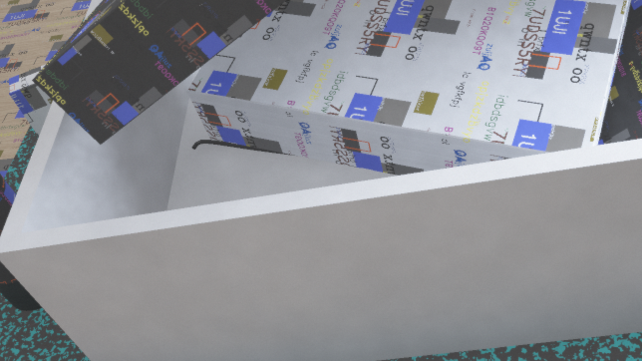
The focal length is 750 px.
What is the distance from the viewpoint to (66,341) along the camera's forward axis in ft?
1.99

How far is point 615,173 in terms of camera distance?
0.39m

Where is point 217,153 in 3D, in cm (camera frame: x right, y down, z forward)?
(-9.9, -2.6, 71.8)

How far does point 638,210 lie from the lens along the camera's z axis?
0.41m

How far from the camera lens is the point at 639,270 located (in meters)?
0.45

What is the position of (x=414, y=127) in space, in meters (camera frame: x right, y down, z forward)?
(0.060, -0.034, 0.479)

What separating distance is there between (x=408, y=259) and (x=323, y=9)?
8.50 inches

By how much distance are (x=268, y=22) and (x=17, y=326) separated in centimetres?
33.1

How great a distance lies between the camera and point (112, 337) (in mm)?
510

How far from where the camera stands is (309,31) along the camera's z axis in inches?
21.64

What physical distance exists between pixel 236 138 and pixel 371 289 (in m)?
0.17

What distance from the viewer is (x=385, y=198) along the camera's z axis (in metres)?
0.40

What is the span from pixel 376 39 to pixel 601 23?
0.15m

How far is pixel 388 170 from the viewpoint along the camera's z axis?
0.53 meters

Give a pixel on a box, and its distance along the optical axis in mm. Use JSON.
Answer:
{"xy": [428, 63], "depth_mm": 509}
